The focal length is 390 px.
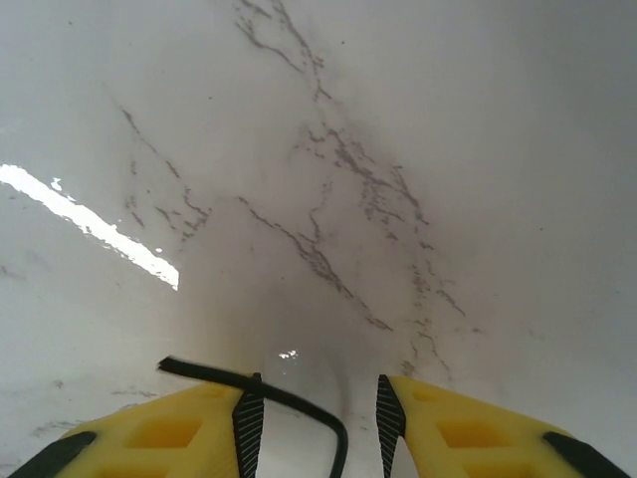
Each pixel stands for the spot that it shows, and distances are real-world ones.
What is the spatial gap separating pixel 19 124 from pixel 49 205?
1.6 centimetres

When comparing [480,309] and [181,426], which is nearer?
[181,426]

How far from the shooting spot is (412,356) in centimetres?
9.7

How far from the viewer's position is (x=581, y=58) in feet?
0.25

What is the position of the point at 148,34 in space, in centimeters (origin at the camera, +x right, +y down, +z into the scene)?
(-3.2, -3.9, 7.3)

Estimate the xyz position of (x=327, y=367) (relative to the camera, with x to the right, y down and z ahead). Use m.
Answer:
(0.002, 0.031, 0.097)

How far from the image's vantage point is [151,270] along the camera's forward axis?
8.7 cm

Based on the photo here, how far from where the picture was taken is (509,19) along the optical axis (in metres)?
0.07

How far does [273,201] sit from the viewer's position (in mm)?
83

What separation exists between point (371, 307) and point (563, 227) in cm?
4.7

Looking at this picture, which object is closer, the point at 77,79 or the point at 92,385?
the point at 77,79

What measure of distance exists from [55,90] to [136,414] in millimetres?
63

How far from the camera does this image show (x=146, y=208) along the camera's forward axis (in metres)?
0.08

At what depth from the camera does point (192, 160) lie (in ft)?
0.26

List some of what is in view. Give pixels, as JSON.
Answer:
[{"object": "black cable", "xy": [300, 401]}]

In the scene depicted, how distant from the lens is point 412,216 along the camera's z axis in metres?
0.09

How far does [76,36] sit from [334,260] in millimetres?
66
